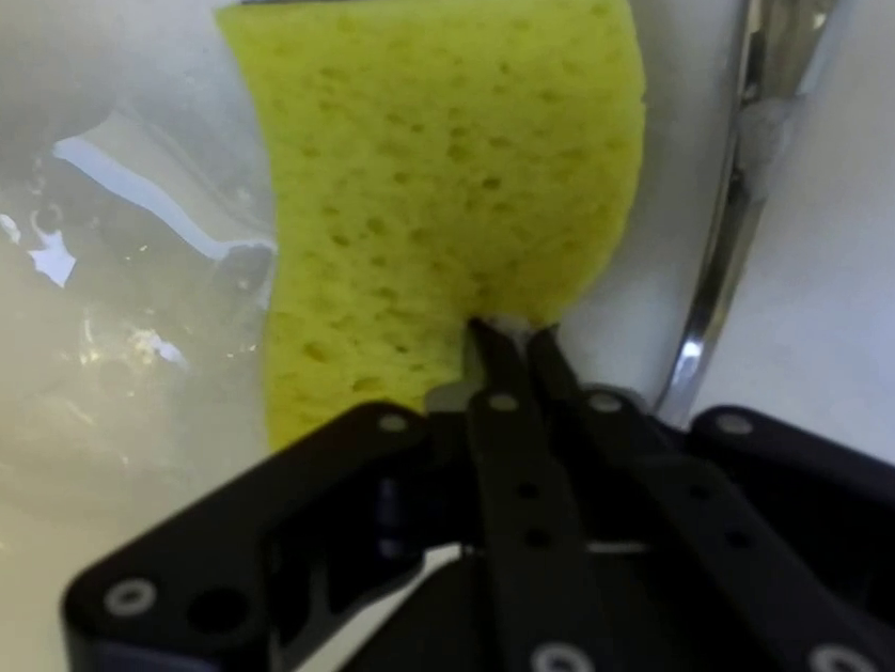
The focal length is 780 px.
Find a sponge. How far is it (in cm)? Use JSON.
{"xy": [449, 98], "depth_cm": 14.7}
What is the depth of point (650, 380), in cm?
18.3
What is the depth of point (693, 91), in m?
0.158
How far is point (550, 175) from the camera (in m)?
0.152
